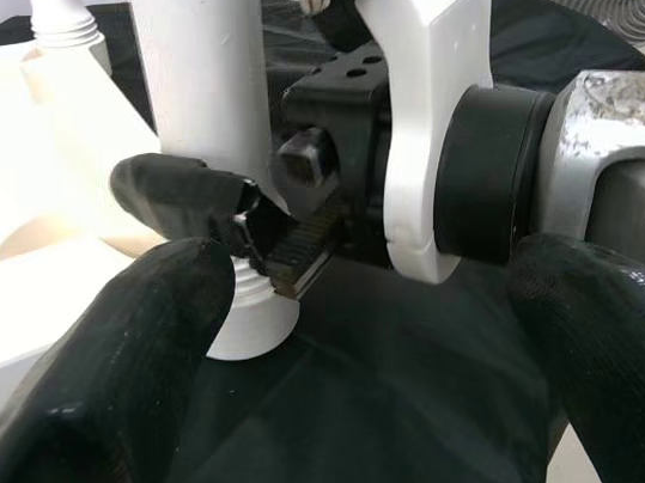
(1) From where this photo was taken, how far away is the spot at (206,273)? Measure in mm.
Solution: Roughly 86 mm from the viewpoint.
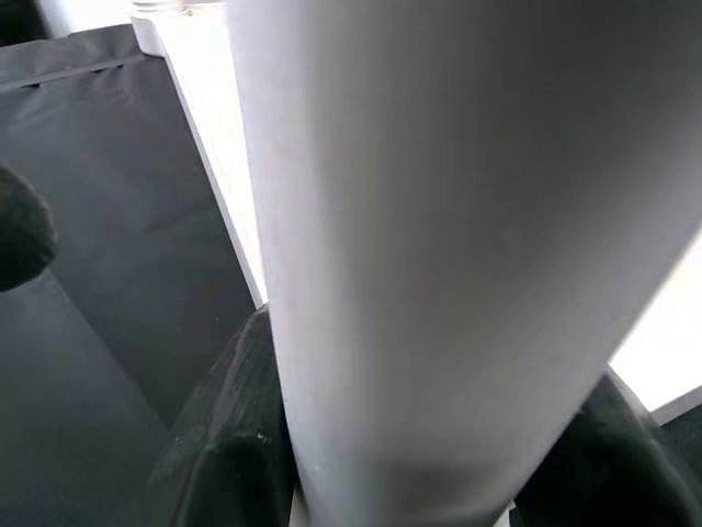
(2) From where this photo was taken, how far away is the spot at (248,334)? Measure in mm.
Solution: Roughly 72 mm from the viewpoint.
